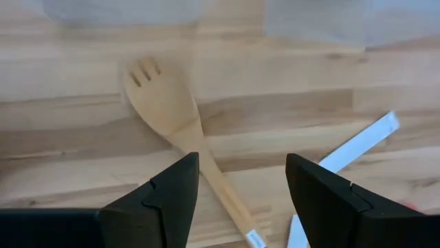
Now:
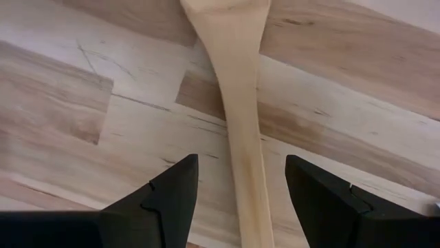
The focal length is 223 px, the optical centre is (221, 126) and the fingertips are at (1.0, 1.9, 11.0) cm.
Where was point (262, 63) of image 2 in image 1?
[208, 140]
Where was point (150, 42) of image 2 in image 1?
[149, 156]
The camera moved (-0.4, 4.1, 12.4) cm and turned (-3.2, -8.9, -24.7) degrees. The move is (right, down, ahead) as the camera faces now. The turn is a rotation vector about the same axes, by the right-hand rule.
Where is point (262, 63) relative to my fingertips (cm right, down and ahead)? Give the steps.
Same point in image 1: (208, 140)
Lens distortion: small
With the camera's turn undone = (208, 140) rotated by (3.2, 8.9, 24.7) degrees = (240, 129)
Parallax in y = 129 - 63 = 66 px
Pixels from centre = 129 - 126 = 3 px
Depth = (focal length × move down - pixels from centre × move ahead) / parallax = (223 × 4.1 - 3 × 12.4) / 66 = (914.3 - 37.2) / 66 = 877.1 / 66 = 13.3 cm
Right of the camera = (x - centre x) × depth / focal length = (262 - 221) × 13.3 / 223 = 2.4 cm
Down from the camera = (y - centre y) × depth / focal length = (63 - 126) × 13.3 / 223 = -3.8 cm
Offset = (right, down, depth) - fingertips = (2.4, -3.8, 13.3) - (1.0, 1.9, 11.0) = (1.4, -5.7, 2.3) cm
Between the fingers? no
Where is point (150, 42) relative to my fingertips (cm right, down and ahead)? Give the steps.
Same point in image 1: (149, 156)
Lens distortion: small
With the camera's turn undone = (149, 156) rotated by (3.2, 8.9, 24.7) degrees = (182, 119)
Parallax in y = 119 - 42 = 77 px
Pixels from centre = 119 - 126 = -7 px
Depth = (focal length × move down - pixels from centre × move ahead) / parallax = (223 × 4.1 - (-7) × 12.4) / 77 = (914.3 - (-86.8)) / 77 = 1001.1 / 77 = 13.0 cm
Right of the camera = (x - centre x) × depth / focal length = (150 - 221) × 13.0 / 223 = -4.1 cm
Down from the camera = (y - centre y) × depth / focal length = (42 - 126) × 13.0 / 223 = -4.9 cm
Offset = (right, down, depth) - fingertips = (-4.1, -4.9, 13.0) - (1.0, 1.9, 11.0) = (-5.1, -6.8, 2.0) cm
Between the fingers? no
